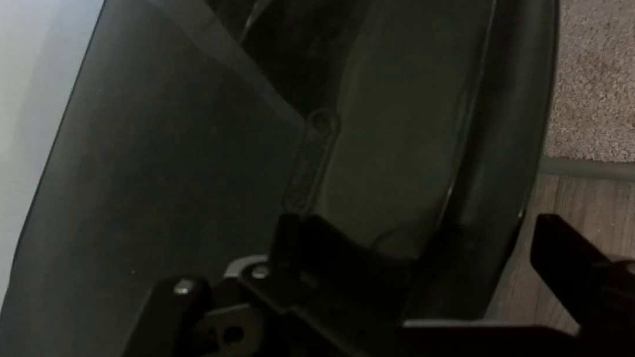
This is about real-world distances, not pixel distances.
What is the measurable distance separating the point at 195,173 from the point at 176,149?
1.9 centimetres

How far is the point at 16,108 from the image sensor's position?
368 mm

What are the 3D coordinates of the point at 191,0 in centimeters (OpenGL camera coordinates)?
(-6.3, 8.9, -22.1)

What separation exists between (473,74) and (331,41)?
5.7 cm

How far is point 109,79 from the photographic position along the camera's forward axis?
25.7cm

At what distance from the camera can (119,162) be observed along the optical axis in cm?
22.8

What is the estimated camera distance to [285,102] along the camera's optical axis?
175 mm

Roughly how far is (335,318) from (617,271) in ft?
0.276

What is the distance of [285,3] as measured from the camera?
0.610ft

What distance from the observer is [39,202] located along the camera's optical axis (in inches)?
11.80

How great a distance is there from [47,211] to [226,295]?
0.222 meters

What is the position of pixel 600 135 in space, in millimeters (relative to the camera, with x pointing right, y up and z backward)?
(433, 65, -634)

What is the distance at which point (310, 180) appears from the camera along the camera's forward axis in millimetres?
163

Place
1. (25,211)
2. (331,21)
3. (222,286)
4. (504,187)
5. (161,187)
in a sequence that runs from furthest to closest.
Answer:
(25,211)
(161,187)
(331,21)
(504,187)
(222,286)

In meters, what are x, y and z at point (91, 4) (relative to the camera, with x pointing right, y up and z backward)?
(-0.200, 0.155, -0.398)

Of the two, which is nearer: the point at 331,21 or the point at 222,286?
the point at 222,286

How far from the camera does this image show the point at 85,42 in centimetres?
39.9

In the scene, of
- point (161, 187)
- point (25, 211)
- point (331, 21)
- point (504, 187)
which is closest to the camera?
point (504, 187)

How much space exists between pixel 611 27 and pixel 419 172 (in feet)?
2.316

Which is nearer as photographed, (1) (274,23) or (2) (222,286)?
(2) (222,286)

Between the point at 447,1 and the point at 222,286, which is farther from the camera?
the point at 447,1

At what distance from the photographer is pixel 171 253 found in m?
0.193

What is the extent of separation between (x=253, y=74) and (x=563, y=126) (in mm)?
637
